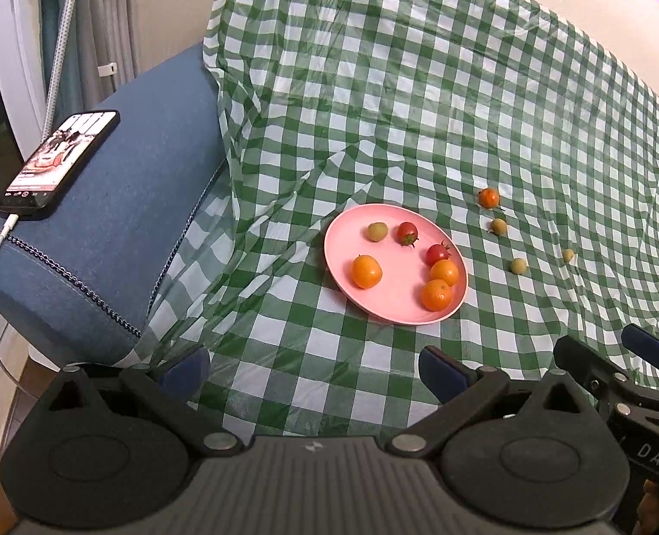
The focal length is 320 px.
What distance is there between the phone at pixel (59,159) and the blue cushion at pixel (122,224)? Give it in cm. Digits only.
9.5
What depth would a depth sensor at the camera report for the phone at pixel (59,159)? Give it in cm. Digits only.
19.9
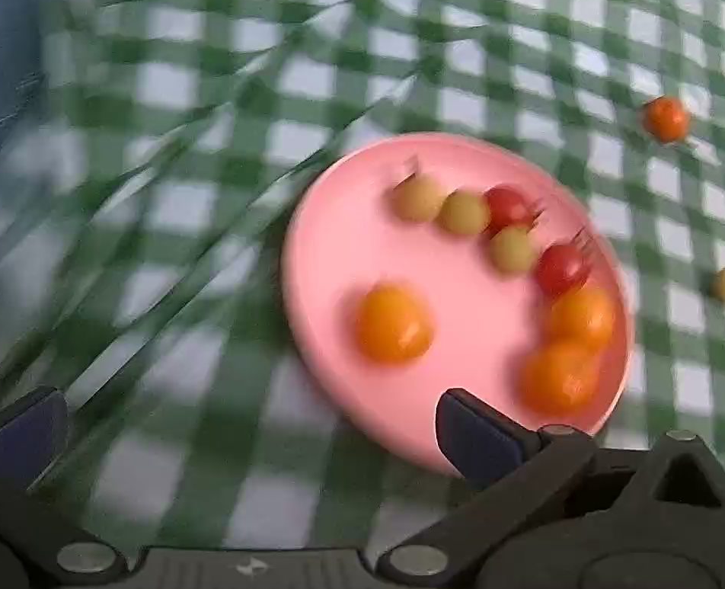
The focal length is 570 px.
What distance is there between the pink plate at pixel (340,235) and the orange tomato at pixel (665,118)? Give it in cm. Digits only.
31.0
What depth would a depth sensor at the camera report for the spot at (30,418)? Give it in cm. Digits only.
10.6
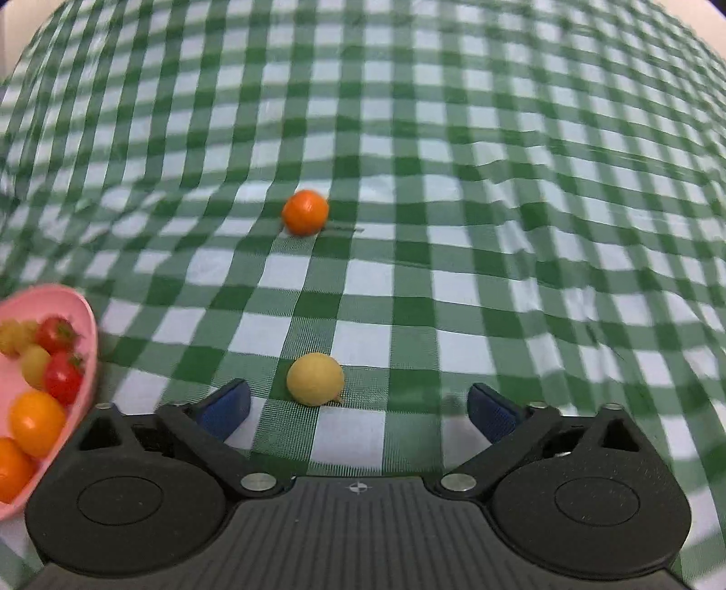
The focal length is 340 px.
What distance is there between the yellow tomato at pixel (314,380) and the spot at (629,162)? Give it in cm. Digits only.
42.4
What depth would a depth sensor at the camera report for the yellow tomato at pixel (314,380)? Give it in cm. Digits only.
15.6
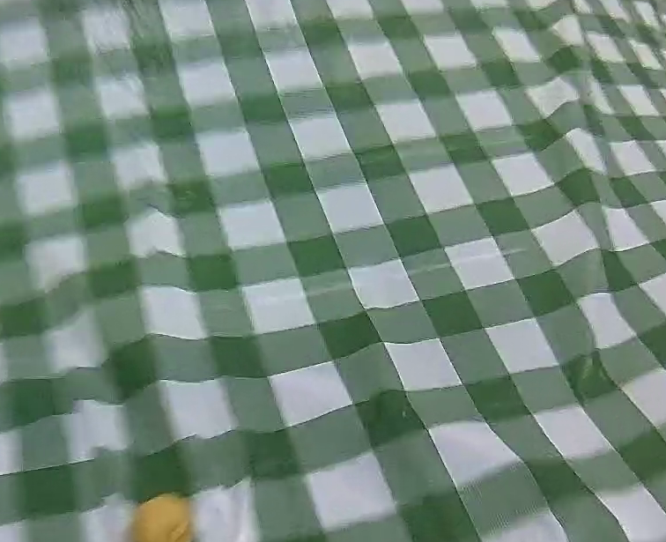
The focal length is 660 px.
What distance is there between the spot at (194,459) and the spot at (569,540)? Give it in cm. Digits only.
16.2
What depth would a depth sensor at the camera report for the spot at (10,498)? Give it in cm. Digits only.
24.7
